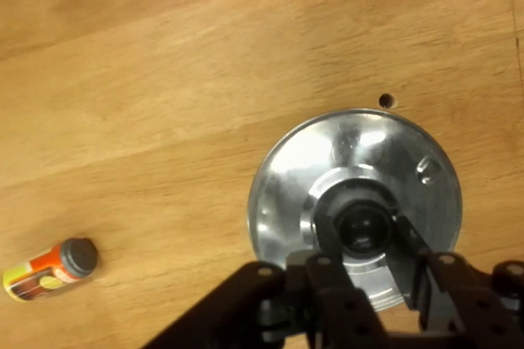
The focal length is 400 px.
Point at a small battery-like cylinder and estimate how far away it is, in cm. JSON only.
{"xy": [62, 265], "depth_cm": 26.3}
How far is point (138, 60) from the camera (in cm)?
25.4
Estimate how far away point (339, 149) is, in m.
0.17
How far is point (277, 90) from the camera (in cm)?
25.3
